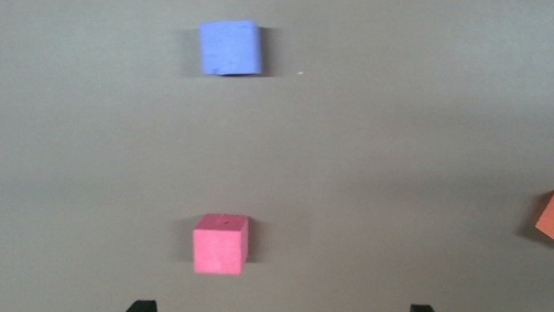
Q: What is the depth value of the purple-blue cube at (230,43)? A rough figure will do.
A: Its depth is about 19 inches.
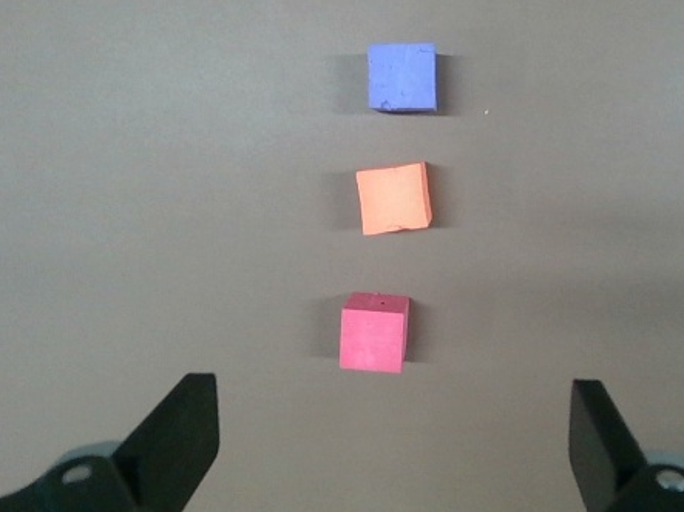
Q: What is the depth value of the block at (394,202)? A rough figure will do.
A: Its depth is about 22 inches.
